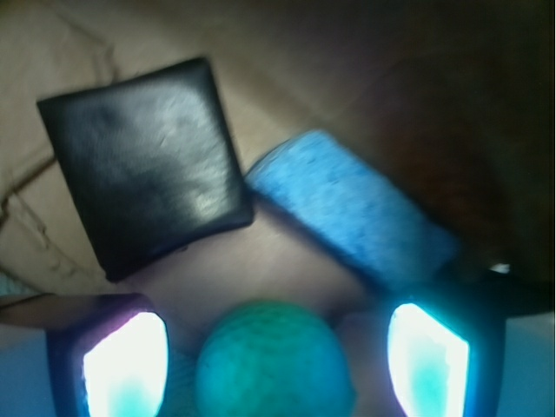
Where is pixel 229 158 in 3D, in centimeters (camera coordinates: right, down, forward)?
(-1.1, -1.8, 9.5)

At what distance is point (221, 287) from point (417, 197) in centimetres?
8.2

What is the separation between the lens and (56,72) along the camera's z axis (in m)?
0.086

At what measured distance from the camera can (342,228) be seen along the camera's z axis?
4.00 inches

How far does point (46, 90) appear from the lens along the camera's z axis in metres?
0.085

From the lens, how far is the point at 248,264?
0.099 metres

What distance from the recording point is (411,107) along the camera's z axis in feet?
0.360

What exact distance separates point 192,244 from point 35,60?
0.079 meters

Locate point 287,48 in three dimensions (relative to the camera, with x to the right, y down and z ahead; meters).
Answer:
(0.009, -0.062, 0.106)

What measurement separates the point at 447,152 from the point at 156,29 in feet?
0.390

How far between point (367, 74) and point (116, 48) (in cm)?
9.1

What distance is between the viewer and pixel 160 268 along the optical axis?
0.301 feet

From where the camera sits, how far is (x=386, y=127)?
110mm

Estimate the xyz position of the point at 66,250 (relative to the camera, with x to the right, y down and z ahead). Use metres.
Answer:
(-0.060, 0.012, 0.084)

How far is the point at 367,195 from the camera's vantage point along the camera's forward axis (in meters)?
0.102

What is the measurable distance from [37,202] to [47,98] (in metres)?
0.033

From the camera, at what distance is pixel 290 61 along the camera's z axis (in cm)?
10.7
